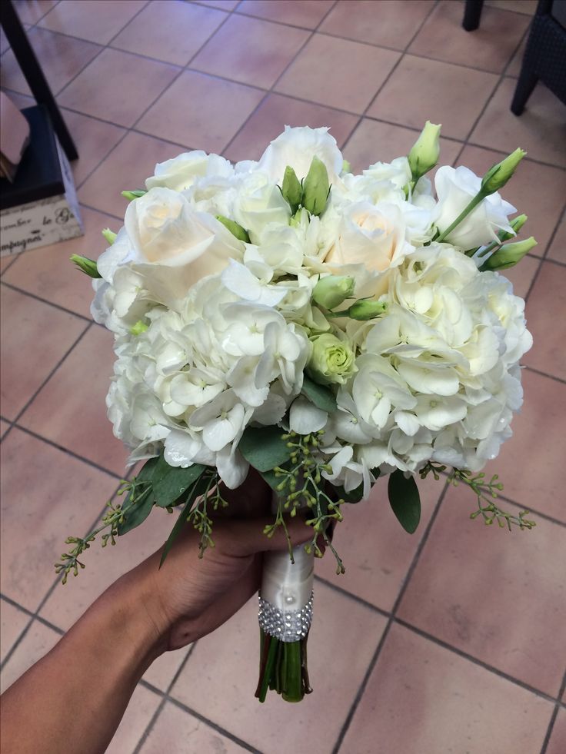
Query: Between the bridal bouquet and the white satin ribbon wrap, what's closest to the camera? Answer in a sentence.
Result: Of the white satin ribbon wrap and the bridal bouquet, the one nearer the lens is the bridal bouquet.
Query: Between the spot at pixel (98, 457) and the spot at pixel (351, 187), what's closest to the camera? Answer in a sentence.
Result: Of the spot at pixel (351, 187) and the spot at pixel (98, 457), the one nearer the lens is the spot at pixel (351, 187).
Query: Please compute the straight-line distance between the seeded eucalyptus sprig at pixel (482, 496) and the bridal bouquet at pixel (310, 348). Answer in a sentence.
Result: The vector from the seeded eucalyptus sprig at pixel (482, 496) to the bridal bouquet at pixel (310, 348) has a length of 12.9 centimeters.
Query: Quick check: how far is the spot at pixel (180, 234) from the white satin ribbon wrap at pixel (287, 594)? Answer in a sentence.
Result: The vector from the spot at pixel (180, 234) to the white satin ribbon wrap at pixel (287, 594) has a length of 27.9 centimeters.
Query: Say the depth of the seeded eucalyptus sprig at pixel (482, 496). Answer in a sentence.
Result: The seeded eucalyptus sprig at pixel (482, 496) lies at roughly 53.0 centimeters from the camera.
Query: What's the as-the-crow-flies distance from the spot at pixel (98, 457) to the spot at pixel (351, 187)? Answer in a sentence.
Result: In the real scene, the spot at pixel (98, 457) and the spot at pixel (351, 187) are separated by 52.5 centimeters, point to point.
Query: How much distance separates the camera from the spot at pixel (489, 384)? Answer in a sentence.
Result: The distance from the camera to the spot at pixel (489, 384) is 51.1 centimeters.
